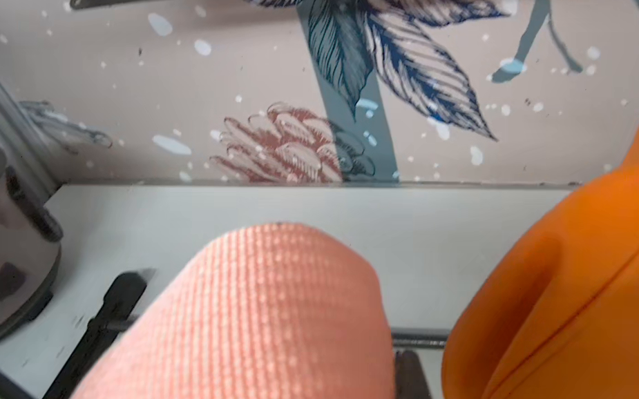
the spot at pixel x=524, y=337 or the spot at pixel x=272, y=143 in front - The spot at pixel x=524, y=337
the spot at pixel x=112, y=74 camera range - 72.1 cm
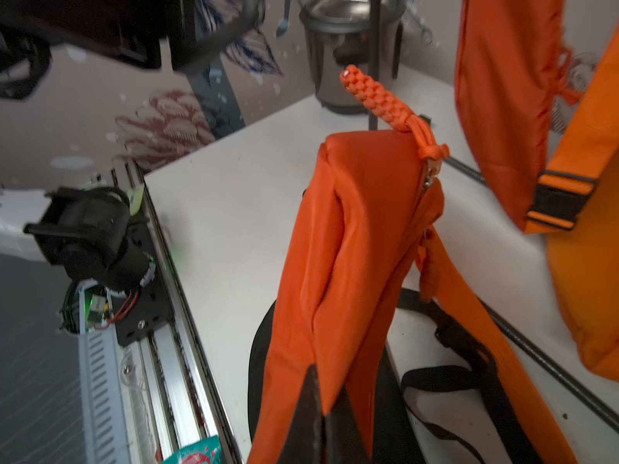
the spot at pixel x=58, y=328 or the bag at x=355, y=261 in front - The bag at x=355, y=261
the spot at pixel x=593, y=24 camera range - 40.0 cm
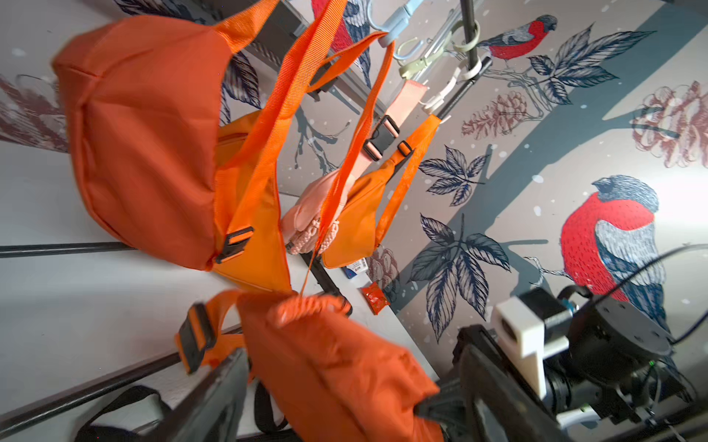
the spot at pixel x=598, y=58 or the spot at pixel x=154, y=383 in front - The spot at pixel x=154, y=383
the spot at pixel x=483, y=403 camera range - 8.0 cm
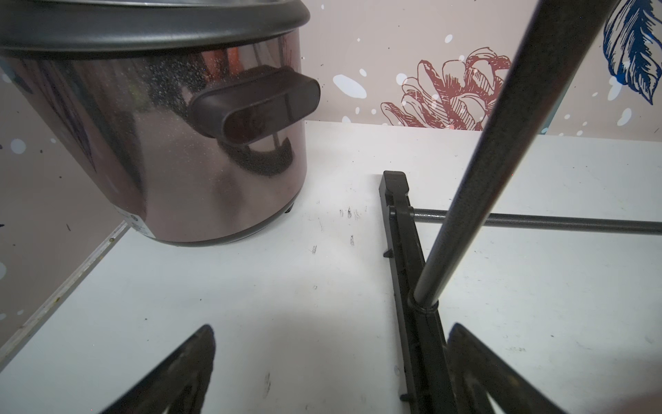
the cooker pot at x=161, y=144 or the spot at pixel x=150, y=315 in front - The cooker pot at x=161, y=144
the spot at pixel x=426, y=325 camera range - 16.3 cm
